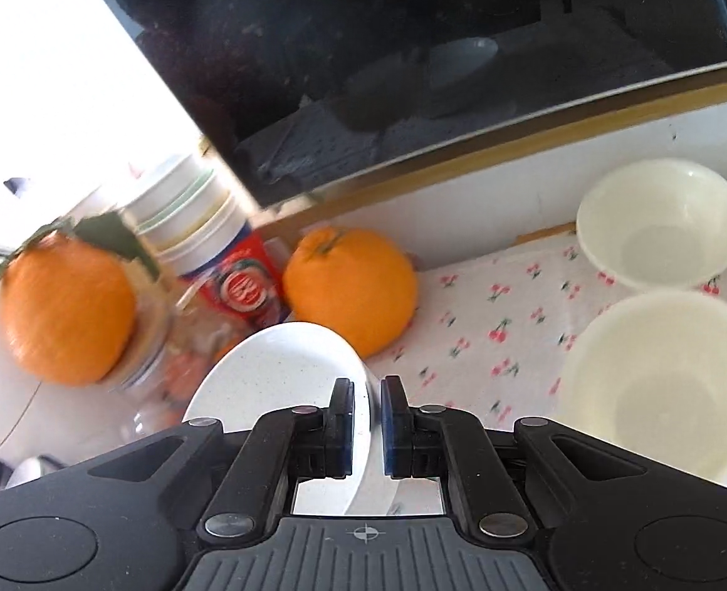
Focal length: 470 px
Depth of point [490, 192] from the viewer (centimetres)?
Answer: Point [490, 192] sits about 34.4 centimetres away.
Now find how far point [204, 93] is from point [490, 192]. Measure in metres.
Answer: I'd say 0.219 metres.
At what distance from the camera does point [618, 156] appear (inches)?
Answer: 11.7 inches.
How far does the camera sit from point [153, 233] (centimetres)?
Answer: 32.4 centimetres, roughly.
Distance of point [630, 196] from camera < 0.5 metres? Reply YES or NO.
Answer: YES
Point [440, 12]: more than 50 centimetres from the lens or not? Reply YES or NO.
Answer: NO
